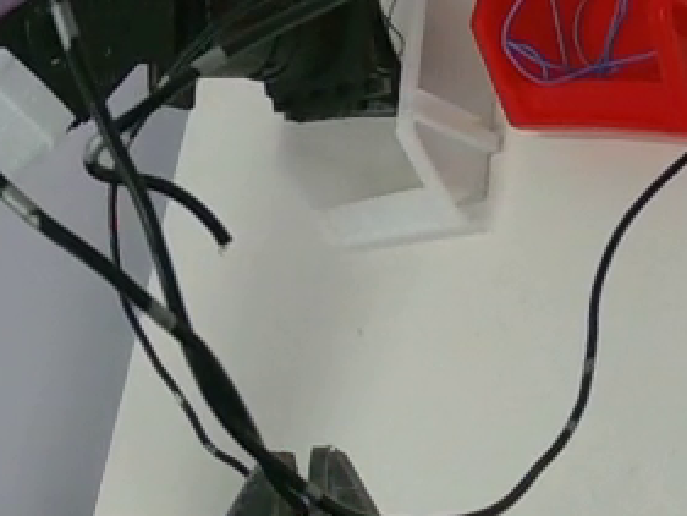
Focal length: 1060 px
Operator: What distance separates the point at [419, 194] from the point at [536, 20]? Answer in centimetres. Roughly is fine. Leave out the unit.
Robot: 12
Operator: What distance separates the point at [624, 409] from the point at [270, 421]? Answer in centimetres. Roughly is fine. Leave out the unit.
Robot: 29
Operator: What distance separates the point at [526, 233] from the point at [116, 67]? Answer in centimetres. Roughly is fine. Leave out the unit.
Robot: 25
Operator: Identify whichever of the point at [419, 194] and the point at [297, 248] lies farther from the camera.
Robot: point at [297, 248]
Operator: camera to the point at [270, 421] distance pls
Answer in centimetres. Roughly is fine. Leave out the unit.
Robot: 75
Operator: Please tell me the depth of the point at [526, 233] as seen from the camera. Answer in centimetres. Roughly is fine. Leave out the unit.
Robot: 61
